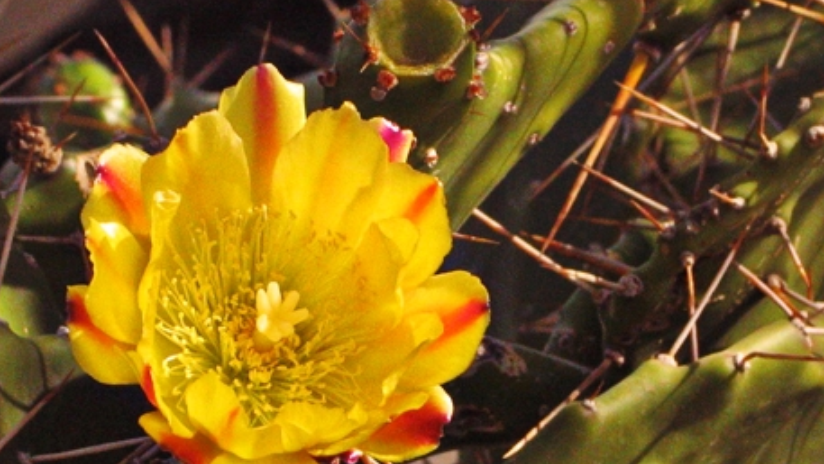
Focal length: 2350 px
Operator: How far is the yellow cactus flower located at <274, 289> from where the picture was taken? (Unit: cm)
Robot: It's 32.6 cm away.
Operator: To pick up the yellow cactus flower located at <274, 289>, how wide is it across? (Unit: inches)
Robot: My estimate is 2.4 in.
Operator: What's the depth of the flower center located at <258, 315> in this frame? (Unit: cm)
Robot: I'd say 32.6 cm.
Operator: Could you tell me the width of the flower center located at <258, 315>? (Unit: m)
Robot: That'd be about 0.032 m.
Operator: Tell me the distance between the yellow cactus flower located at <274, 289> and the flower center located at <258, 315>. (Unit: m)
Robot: Around 0.004 m, point to point.
